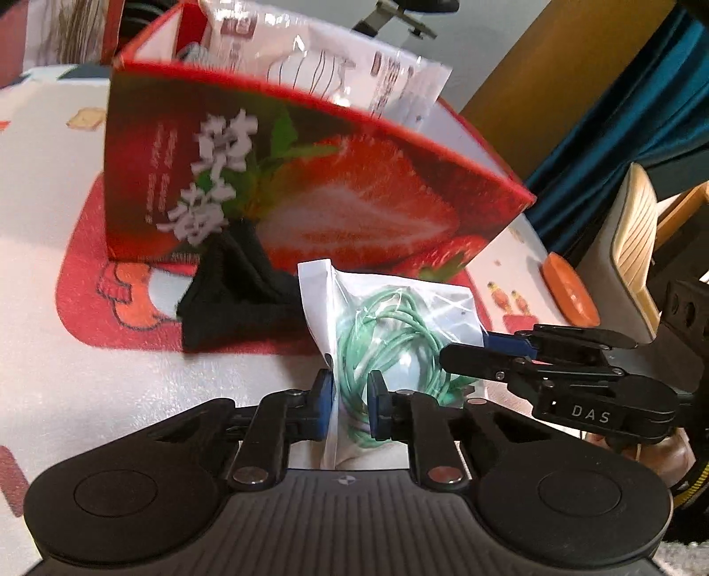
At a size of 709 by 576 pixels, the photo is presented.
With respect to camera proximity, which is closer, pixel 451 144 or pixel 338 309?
pixel 338 309

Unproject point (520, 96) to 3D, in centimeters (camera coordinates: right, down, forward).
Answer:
(42.6, -50.3, 62.7)

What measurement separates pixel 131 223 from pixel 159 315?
0.056m

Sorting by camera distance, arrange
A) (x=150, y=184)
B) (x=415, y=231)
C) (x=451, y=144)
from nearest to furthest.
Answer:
(x=150, y=184)
(x=415, y=231)
(x=451, y=144)

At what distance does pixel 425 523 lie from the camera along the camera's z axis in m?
0.045

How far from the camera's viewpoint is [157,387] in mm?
150

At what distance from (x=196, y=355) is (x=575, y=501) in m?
0.183

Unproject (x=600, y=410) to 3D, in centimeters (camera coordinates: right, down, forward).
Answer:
(11.9, 5.3, 11.6)

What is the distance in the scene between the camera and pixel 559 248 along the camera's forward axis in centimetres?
73.6

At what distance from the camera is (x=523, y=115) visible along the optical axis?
2.230ft

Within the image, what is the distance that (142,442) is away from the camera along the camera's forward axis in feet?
0.205

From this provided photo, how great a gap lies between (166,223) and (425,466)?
0.575ft

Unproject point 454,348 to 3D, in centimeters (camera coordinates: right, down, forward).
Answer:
(6.4, 2.9, 19.1)

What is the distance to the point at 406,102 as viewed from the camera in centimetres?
33.4

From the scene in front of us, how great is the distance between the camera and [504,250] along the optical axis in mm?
469

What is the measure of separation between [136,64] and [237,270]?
0.121 meters

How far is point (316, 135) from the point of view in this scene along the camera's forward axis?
148 millimetres

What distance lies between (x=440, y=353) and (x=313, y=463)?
0.325 feet

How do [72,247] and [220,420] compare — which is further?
[72,247]

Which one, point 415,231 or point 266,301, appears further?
point 415,231

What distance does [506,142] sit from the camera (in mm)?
754

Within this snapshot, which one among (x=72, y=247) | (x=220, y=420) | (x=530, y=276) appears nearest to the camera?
(x=220, y=420)

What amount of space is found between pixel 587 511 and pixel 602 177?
97.7cm
